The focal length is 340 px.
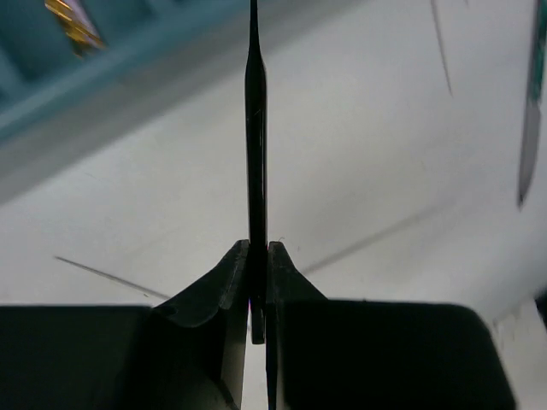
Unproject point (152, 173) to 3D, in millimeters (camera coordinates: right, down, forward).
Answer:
(-107, -33, 303)

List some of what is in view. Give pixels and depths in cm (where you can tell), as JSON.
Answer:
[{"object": "teal tray", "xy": [51, 95], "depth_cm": 25.0}, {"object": "gold utensil", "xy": [73, 24], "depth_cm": 26.1}, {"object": "thin black knife", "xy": [255, 128]}]

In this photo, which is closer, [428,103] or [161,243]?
[161,243]

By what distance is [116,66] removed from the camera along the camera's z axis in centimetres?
27.3

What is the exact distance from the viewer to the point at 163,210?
0.310m

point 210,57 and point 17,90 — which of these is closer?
point 17,90

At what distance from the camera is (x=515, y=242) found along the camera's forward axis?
1.303 feet

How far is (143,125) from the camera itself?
0.295 metres

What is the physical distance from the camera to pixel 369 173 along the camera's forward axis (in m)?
0.345

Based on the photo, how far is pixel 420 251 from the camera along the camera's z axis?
37.2cm

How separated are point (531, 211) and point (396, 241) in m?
0.180

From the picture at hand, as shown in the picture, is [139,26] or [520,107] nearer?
[139,26]

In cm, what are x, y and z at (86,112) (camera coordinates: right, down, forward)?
(-15.8, -8.4, 28.4)

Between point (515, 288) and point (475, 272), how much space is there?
0.219ft

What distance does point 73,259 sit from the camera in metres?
0.301

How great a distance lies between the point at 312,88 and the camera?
31.9 centimetres

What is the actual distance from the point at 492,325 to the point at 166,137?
43.9 cm

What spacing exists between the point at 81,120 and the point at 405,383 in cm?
32.3
